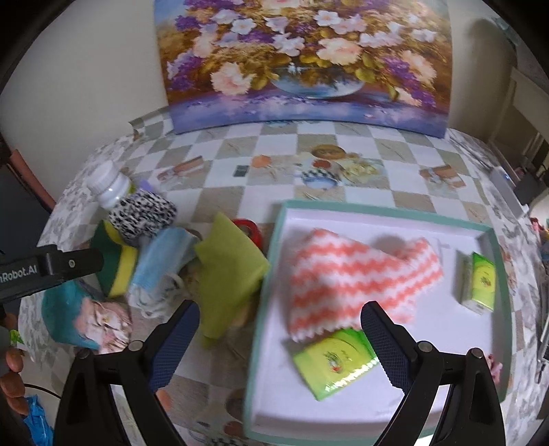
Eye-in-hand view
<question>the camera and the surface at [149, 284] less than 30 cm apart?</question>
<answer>Yes.</answer>
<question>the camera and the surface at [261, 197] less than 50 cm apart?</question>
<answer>Yes.</answer>
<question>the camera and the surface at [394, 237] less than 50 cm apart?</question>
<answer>Yes.</answer>
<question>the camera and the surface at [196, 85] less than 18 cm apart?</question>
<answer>No.</answer>
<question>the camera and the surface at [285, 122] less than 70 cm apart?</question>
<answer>Yes.</answer>
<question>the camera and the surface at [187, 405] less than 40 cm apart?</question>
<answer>Yes.</answer>
